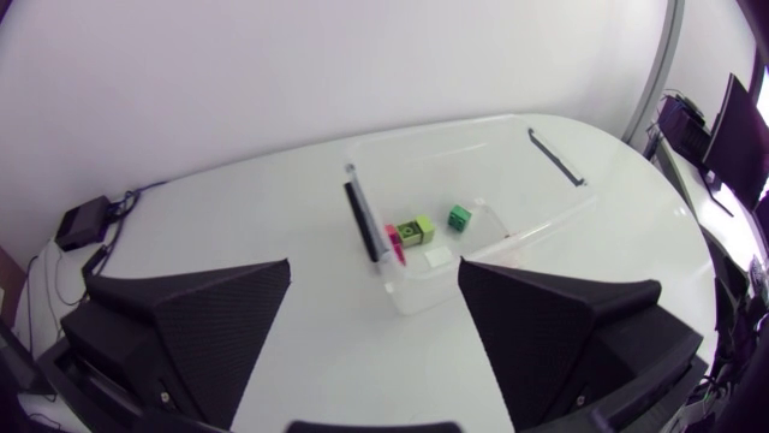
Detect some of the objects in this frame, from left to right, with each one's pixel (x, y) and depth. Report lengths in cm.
green cube: [410, 235], 41.0 cm
green cube: [427, 229], 40.6 cm
green cube: [459, 217], 42.1 cm
clear plastic container: [489, 188], 45.1 cm

